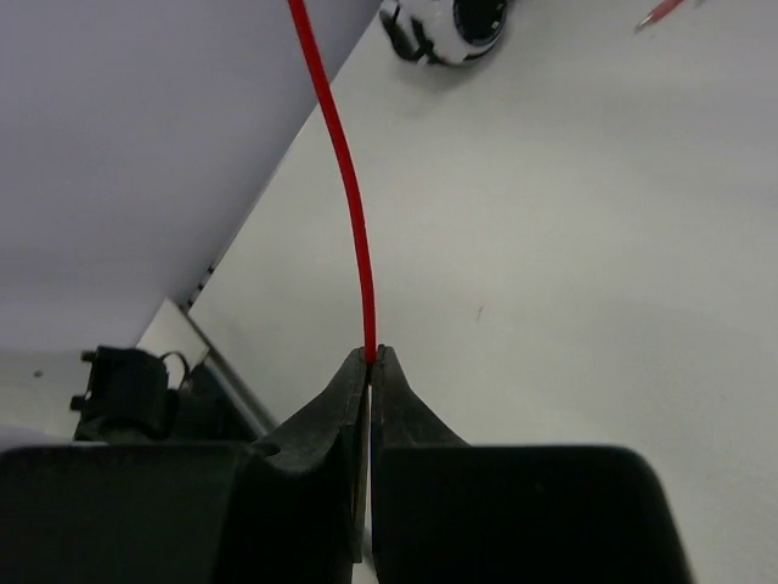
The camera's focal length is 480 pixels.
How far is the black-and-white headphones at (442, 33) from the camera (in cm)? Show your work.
Physical size ≈ 11.7 cm
Endpoints: (387, 33), (501, 33)
Size in pixels = 501 − 387 = 114 px
Depth = focal length × physical size / size in pixels = 480 × 11.7 / 114 = 49.3 cm
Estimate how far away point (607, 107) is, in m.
0.38
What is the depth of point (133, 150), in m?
0.63
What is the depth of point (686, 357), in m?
0.28
